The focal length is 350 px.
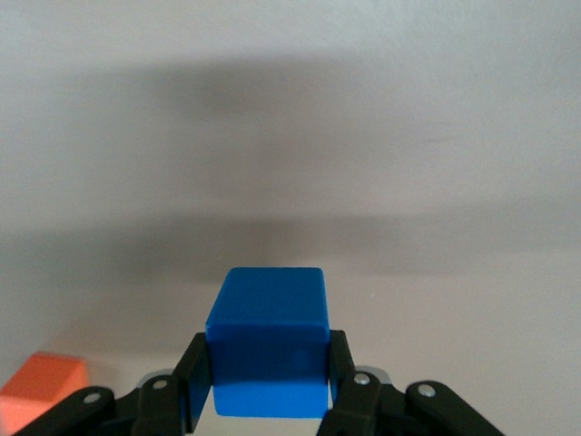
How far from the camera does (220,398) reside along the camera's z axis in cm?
15.0

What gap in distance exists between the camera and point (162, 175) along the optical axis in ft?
0.81

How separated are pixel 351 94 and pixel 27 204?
250 mm

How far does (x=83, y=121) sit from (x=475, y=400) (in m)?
0.41

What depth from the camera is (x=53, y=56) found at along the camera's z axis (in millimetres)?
215

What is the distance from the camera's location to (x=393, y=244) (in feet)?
0.85

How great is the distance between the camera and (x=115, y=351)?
32.9cm

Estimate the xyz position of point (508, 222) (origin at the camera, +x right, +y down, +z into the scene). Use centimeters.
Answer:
(15.3, 0.2, 24.8)

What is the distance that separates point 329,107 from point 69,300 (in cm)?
27.2

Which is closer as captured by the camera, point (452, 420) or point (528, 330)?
point (452, 420)

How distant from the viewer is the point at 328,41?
0.666 feet

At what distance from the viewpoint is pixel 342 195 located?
0.24 meters

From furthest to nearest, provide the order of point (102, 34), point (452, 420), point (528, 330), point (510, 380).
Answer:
point (510, 380) → point (528, 330) → point (102, 34) → point (452, 420)

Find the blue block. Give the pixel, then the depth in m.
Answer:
(269,338), 0.141 m

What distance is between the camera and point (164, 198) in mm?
254

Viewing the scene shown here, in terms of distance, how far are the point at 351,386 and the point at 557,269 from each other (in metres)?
0.24

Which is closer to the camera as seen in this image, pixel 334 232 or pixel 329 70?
pixel 329 70

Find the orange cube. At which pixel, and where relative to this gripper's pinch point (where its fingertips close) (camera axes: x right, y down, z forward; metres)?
(41, 392), offset (-0.211, 0.093, 0.144)

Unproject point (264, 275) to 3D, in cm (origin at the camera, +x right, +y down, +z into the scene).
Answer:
(-1.4, 2.9, 17.9)
